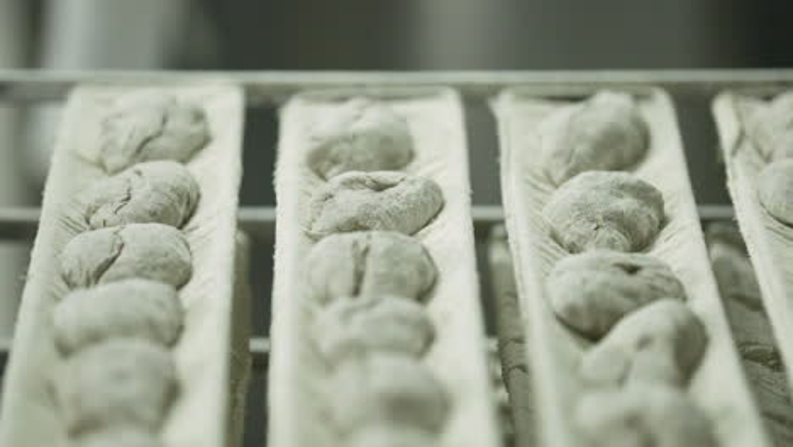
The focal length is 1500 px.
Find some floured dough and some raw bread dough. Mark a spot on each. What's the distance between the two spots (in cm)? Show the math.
Floured dough: pixel (607, 288), depth ≈ 110.1 cm
Raw bread dough: pixel (375, 204), depth ≈ 117.2 cm
Gap in the image plane ≈ 18.3 cm
Depth gap = 117.2 - 110.1 = 7.1 cm
Total distance = √(gap in the image plane² + depth gap²) = √(18.3² + 7.1²) = 19.6 cm
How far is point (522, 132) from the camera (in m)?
1.277
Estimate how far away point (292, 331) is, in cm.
108.1
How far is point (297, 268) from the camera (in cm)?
113.0
